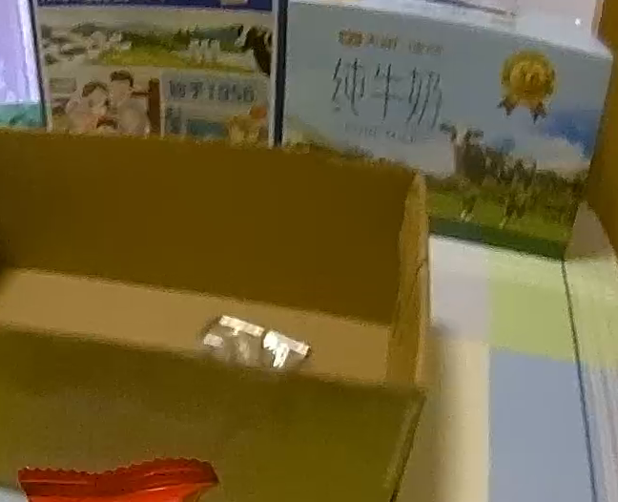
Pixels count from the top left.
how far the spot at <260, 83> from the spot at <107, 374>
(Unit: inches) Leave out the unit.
14
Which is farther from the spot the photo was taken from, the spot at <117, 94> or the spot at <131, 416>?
spot at <117, 94>
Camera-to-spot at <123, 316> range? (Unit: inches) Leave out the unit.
20
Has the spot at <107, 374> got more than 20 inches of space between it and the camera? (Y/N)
N
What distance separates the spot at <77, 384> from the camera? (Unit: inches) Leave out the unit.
12
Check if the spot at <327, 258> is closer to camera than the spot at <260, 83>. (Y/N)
Y
